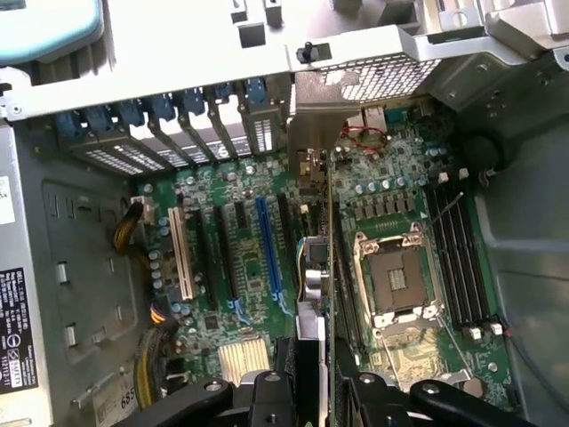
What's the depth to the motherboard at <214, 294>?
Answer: Estimated at 13.0 inches.
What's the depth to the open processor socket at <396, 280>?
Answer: Estimated at 13.2 inches.
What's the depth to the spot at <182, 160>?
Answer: Estimated at 12.6 inches.
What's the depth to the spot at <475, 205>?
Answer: Estimated at 13.5 inches.
